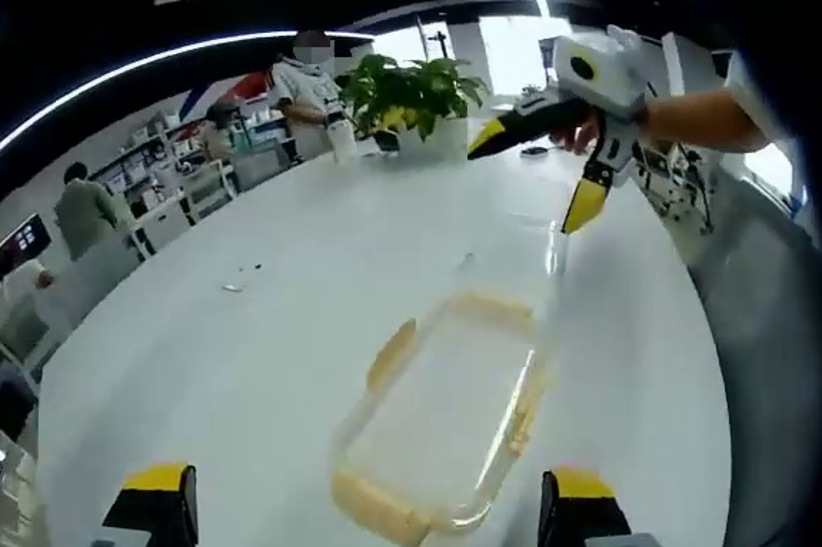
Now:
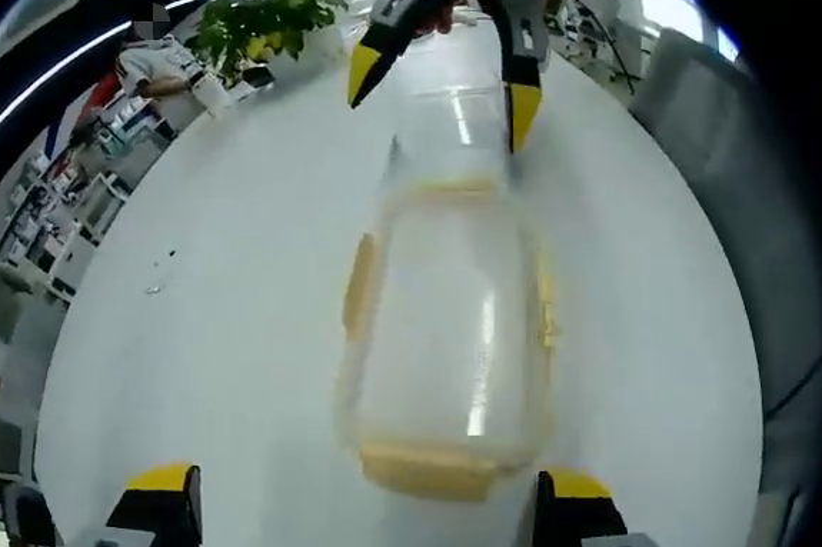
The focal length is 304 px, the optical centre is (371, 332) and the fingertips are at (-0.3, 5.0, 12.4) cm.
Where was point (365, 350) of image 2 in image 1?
[378, 402]
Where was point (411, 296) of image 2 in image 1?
[429, 378]
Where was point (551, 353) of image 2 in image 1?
[515, 454]
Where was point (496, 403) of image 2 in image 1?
[459, 479]
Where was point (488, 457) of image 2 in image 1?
[429, 514]
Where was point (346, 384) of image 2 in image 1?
[351, 425]
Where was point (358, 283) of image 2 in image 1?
[393, 348]
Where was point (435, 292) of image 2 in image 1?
[448, 382]
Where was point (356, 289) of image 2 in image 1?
[391, 352]
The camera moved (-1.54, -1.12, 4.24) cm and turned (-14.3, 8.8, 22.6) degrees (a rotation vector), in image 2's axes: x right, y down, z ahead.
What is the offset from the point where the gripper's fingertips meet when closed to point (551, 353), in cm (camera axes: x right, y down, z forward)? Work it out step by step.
Match in image 1: (515, 454)
Lens distortion: too large to triangulate
Depth by eye ~ 14.1 cm
Right of the camera ~ 9.6 cm
Down from the camera ~ 1.1 cm
Offset = (right, down, depth) - fingertips = (9.6, 1.1, 14.1) - (-0.3, 5.0, 12.4) = (9.9, -3.9, 1.7) cm
Between the fingers? no
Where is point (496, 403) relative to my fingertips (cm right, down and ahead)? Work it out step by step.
Match in image 1: (459, 479)
Lens distortion: too large to triangulate
Depth by eye ~ 14.1 cm
Right of the camera ~ 6.4 cm
Down from the camera ~ 3.6 cm
Offset = (right, down, depth) - fingertips = (6.4, 3.6, 14.1) - (-0.3, 5.0, 12.4) = (6.7, -1.4, 1.7) cm
Between the fingers? no
